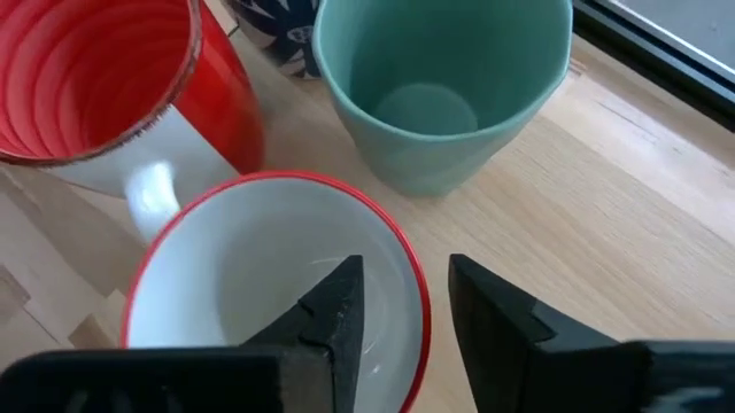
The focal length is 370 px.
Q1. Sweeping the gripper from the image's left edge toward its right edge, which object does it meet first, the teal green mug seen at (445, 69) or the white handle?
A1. The white handle.

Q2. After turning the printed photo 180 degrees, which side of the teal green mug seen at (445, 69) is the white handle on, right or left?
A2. Right.

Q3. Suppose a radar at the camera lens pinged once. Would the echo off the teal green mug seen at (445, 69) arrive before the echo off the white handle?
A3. No.

